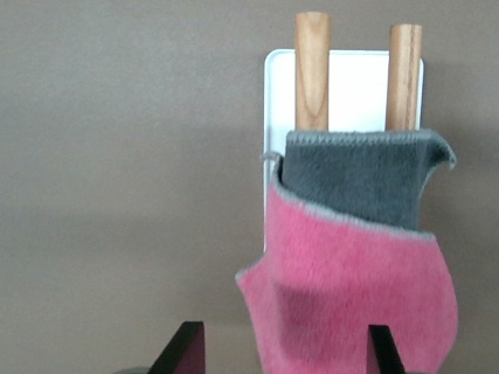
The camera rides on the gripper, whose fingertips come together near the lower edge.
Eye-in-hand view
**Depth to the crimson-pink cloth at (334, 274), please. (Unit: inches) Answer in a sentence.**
The crimson-pink cloth at (334, 274) sits about 7.7 in away.

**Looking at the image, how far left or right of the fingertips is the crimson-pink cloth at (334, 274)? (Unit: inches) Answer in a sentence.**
My estimate is 0.8 in to the right.

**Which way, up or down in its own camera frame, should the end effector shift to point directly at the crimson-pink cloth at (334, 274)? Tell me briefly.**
Up, toward the crimson-pink cloth at (334, 274).

